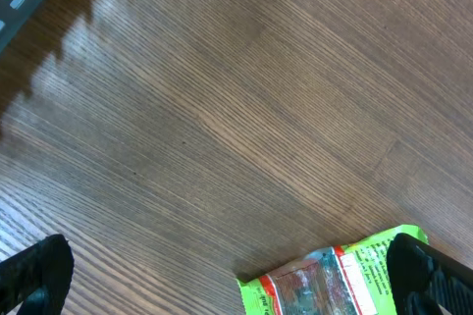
sideways and vertical correction to aim the gripper at the packet at (334, 282)? Reply in plain English.
Correction is 8.7 centimetres to the right and 15.5 centimetres down.
How far forward along the tool axis does the packet at (334, 282) sit relative to the gripper's fingertips? Reply in plain English.
11.8 centimetres ahead.
